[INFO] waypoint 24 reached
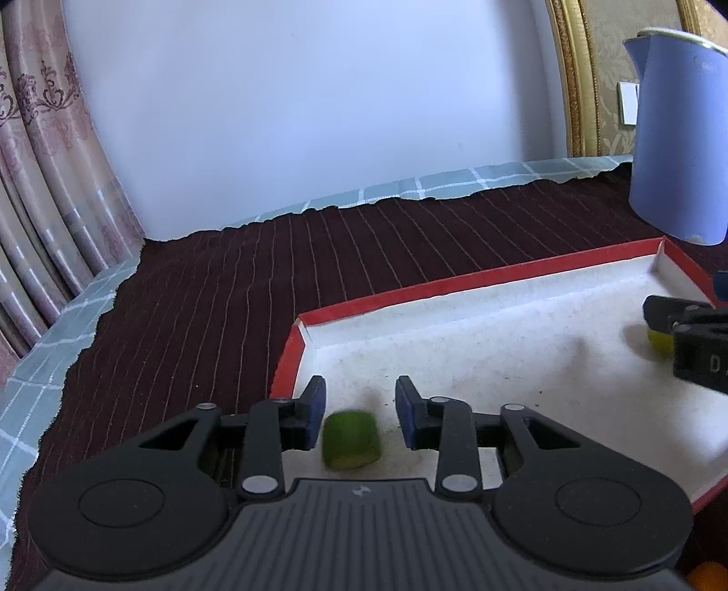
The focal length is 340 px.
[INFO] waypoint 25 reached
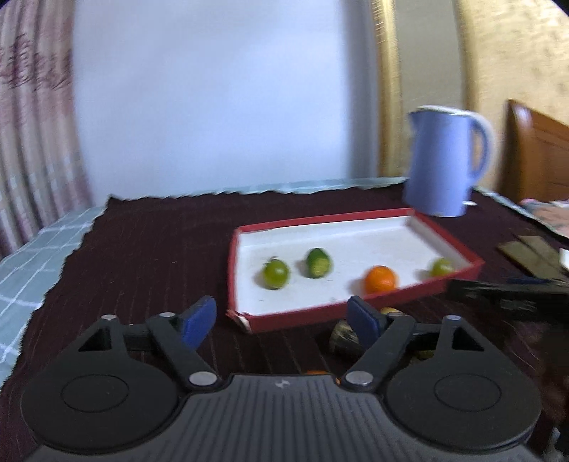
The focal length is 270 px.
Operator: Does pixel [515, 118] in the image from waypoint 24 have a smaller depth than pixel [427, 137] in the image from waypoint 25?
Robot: No.
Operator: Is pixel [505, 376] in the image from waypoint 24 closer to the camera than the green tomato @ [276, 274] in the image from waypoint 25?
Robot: Yes.
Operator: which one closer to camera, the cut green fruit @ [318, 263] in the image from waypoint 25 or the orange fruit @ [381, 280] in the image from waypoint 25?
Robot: orange fruit
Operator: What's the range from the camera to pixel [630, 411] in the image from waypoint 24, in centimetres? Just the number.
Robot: 14.8
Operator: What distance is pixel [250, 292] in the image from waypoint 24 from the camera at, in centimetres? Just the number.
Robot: 35.5
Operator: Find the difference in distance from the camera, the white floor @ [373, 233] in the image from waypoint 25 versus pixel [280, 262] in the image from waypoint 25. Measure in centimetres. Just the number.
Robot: 11.1
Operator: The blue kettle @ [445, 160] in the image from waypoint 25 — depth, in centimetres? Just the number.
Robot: 46.7
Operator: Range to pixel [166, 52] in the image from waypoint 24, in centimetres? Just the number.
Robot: 58.7
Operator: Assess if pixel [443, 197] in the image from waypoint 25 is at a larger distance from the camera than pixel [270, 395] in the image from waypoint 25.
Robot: Yes.
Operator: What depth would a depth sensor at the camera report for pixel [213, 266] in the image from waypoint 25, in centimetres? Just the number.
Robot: 38.5
